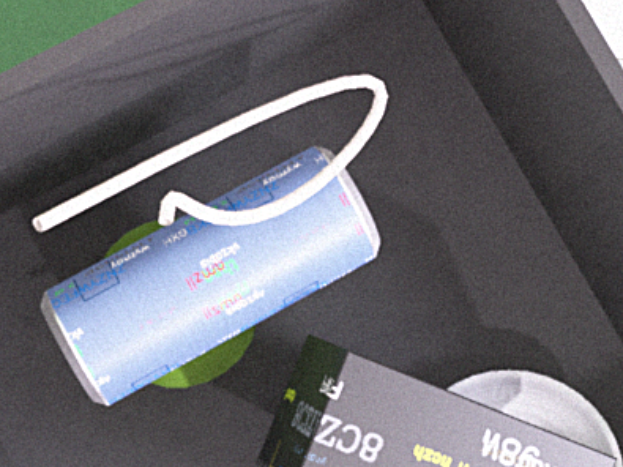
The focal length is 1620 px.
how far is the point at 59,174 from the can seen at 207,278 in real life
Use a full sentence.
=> The Euclidean distance from the can seen at 207,278 to the point at 59,174 measures 14.5 centimetres.
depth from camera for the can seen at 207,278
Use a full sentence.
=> Looking through the camera, the can seen at 207,278 is about 64.4 centimetres away.
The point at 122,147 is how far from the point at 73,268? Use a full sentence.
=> The point at 73,268 and the point at 122,147 sit about 6.2 centimetres from each other.
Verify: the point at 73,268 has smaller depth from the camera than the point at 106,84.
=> no
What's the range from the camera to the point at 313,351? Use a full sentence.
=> The picture puts the point at 313,351 at a depth of 68.7 centimetres.
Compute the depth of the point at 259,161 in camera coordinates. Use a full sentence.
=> As far as I can tell, the point at 259,161 is 78.6 centimetres from the camera.
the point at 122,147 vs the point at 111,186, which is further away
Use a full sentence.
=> From the camera's viewpoint, the farther of the point at 122,147 and the point at 111,186 is the point at 122,147.
